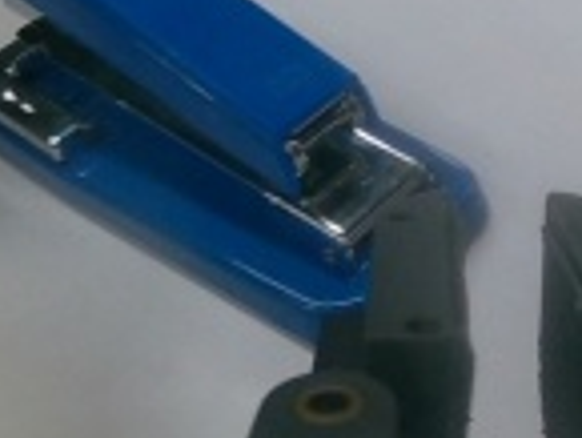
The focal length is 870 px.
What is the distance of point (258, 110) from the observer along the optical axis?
0.162 meters

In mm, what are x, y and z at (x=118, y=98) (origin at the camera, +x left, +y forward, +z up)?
(37, 199, 27)

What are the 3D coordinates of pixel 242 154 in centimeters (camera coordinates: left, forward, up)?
(0.8, 16.9, 1.2)

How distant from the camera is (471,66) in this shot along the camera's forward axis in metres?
0.218

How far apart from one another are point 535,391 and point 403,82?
0.316 ft

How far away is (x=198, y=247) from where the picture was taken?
182mm

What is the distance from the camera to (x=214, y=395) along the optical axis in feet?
0.542

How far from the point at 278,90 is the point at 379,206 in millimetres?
29

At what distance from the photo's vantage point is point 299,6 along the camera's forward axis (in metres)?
0.254

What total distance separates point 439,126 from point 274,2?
78 millimetres

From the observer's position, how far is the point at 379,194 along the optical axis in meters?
0.168

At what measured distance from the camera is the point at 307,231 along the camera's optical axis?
0.167 metres

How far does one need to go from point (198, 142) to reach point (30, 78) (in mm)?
62

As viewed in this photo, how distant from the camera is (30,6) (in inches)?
8.60

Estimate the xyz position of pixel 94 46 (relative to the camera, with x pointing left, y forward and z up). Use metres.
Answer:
(0.040, 0.189, 0.036)

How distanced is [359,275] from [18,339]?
0.073 m

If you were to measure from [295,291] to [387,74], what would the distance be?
0.080m

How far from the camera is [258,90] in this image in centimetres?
16.4
